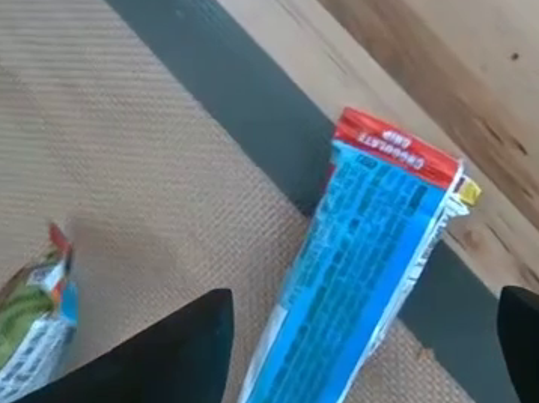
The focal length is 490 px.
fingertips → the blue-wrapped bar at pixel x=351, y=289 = 0.02 m.
